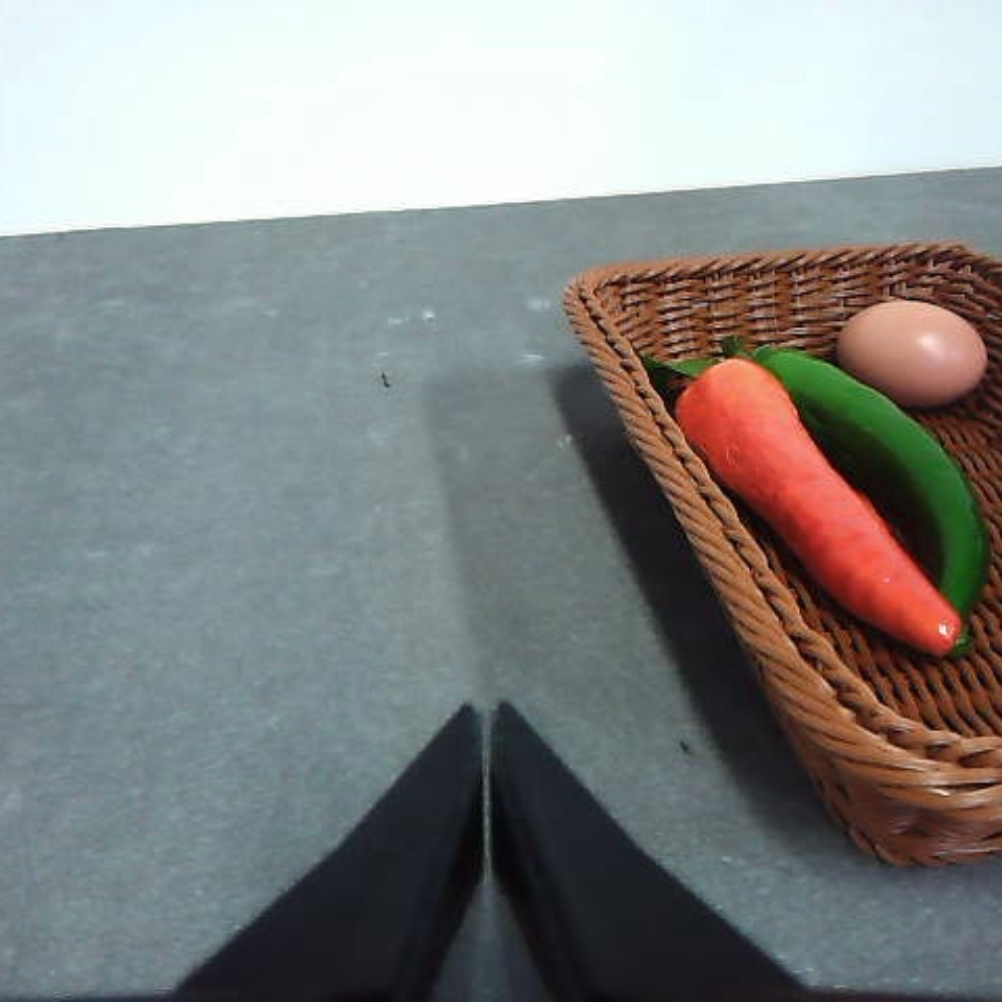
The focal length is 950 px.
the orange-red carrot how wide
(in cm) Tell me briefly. I'd say 2.8 centimetres.
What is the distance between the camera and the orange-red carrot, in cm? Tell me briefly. The orange-red carrot sits about 33.8 centimetres away.
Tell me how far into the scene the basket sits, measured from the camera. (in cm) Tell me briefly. 18.7 centimetres or so.
